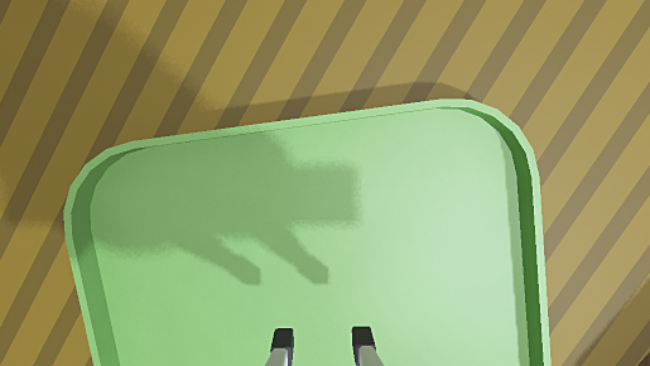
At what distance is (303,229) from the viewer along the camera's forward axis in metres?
0.191

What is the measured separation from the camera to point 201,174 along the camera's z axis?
18.9cm

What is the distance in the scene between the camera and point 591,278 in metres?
0.196

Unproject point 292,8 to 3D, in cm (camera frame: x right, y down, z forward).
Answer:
(-1.3, -7.1, 18.4)

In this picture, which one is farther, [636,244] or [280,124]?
[636,244]

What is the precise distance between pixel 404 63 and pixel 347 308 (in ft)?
0.352

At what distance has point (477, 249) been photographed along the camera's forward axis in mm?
192

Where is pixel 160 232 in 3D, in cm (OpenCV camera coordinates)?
(-7.1, 2.2, 19.2)

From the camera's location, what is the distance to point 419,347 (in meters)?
0.197

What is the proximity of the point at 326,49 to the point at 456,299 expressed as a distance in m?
0.120

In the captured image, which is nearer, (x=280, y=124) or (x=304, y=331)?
(x=280, y=124)

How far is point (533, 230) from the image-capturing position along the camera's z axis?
178mm

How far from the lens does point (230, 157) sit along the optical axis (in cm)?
18.8

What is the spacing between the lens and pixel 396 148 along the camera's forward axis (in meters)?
0.187

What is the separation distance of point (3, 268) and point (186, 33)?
0.434ft

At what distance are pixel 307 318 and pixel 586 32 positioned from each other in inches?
6.56

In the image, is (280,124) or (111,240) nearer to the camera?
(280,124)
